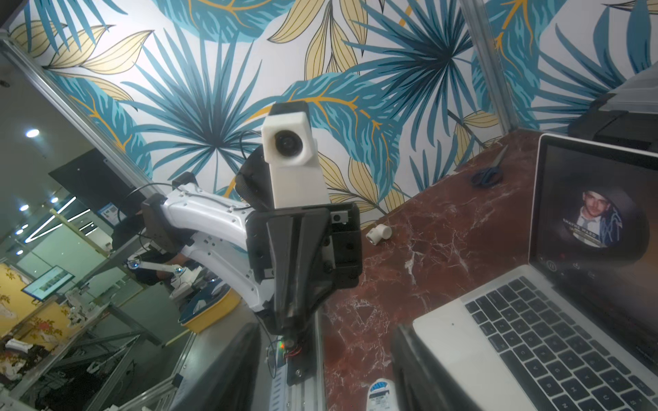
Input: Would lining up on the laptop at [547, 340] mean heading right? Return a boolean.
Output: true
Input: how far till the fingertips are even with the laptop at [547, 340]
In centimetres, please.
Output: 13.5cm
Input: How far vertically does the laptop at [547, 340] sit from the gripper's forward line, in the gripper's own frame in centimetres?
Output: down by 19.7cm
